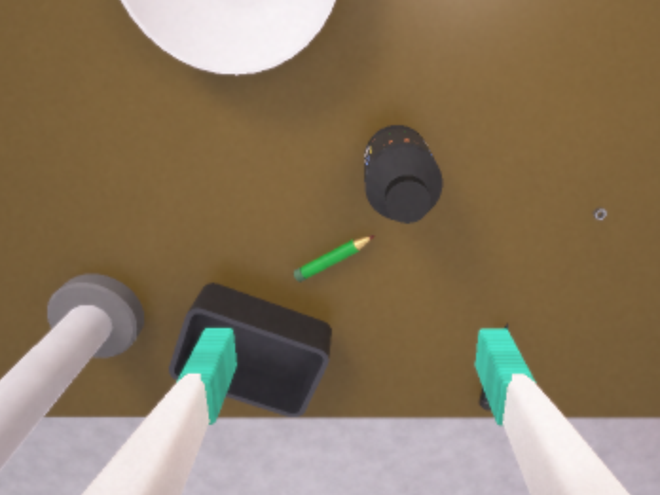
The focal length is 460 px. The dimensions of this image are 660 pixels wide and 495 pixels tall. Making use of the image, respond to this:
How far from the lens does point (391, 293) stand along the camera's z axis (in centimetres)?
46.6

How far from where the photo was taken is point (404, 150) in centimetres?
31.7

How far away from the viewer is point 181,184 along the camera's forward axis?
430mm

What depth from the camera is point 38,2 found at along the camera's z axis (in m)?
0.37

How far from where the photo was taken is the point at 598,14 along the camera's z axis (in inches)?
13.37

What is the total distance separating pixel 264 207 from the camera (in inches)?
17.11

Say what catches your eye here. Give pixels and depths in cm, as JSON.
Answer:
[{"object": "tray", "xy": [260, 357], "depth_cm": 50.9}, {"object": "bottle", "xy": [401, 175], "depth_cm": 30.7}, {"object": "marker", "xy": [330, 258], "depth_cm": 44.0}]

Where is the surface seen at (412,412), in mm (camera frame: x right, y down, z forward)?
(96, 185, 534)

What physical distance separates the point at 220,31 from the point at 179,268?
9.12 inches

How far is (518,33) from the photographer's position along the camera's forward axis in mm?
350

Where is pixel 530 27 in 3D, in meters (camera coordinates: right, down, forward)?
(0.162, -0.177, 0.348)

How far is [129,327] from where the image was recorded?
0.48 m
